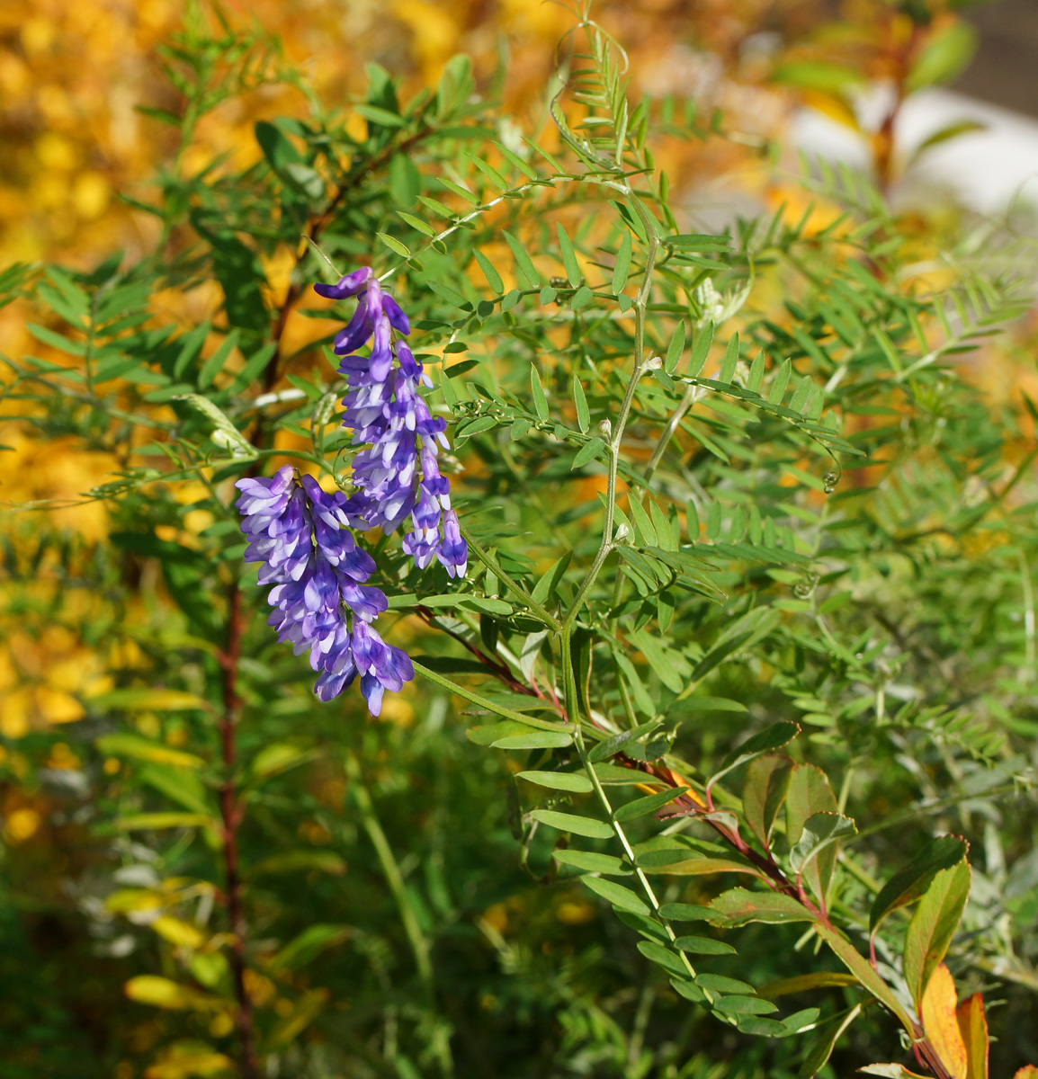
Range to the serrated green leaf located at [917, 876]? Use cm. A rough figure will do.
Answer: Approximately 31 cm.
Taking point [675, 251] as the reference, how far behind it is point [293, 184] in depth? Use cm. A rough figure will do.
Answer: Around 8 cm deeper.
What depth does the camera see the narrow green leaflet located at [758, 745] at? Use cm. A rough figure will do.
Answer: Around 31 cm.
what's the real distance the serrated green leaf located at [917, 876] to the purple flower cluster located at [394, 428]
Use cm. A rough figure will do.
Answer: Approximately 15 cm.
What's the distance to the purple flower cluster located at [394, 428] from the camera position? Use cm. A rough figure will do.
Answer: It's 27 cm away.
